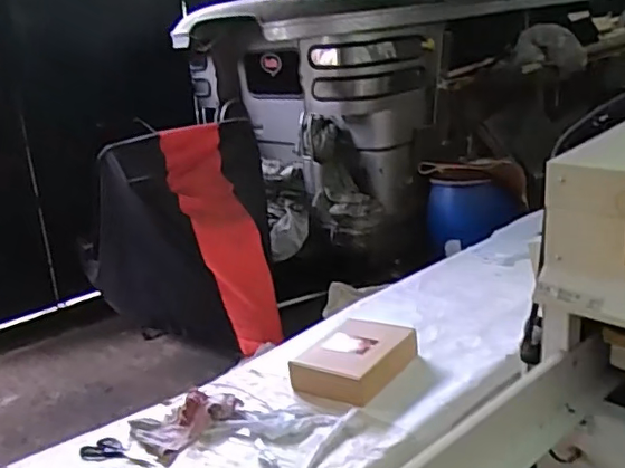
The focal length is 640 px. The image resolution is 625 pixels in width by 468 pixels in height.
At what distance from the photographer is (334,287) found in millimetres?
2422

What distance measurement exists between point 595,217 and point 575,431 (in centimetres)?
40.1

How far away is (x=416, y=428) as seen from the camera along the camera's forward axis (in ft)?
4.29

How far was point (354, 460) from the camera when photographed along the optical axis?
123.4cm

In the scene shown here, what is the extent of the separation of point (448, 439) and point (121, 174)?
221.3cm

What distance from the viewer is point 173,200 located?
9.587ft

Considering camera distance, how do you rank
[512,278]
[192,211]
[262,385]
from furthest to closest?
[192,211] → [512,278] → [262,385]

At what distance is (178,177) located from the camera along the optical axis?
2.92m

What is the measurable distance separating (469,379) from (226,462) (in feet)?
1.83

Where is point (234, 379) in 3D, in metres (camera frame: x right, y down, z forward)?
(-0.201, 0.374, 1.662)

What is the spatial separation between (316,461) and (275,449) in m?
0.10

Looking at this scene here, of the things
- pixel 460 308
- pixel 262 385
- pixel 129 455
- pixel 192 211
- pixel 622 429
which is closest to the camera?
pixel 622 429

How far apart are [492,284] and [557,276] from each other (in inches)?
38.49

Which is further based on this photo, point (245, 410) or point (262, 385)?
point (262, 385)

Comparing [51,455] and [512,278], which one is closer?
[51,455]

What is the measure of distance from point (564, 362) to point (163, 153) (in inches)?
84.87

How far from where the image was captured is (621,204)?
3.350 feet

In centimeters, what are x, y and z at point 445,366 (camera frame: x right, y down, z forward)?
(31.9, 31.9, 153.5)

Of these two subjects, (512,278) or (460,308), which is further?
(512,278)

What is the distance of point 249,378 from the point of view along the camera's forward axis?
5.447ft

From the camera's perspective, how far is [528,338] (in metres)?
1.23

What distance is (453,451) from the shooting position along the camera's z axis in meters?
0.96

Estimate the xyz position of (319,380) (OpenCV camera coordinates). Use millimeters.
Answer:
(15, 336, 1476)
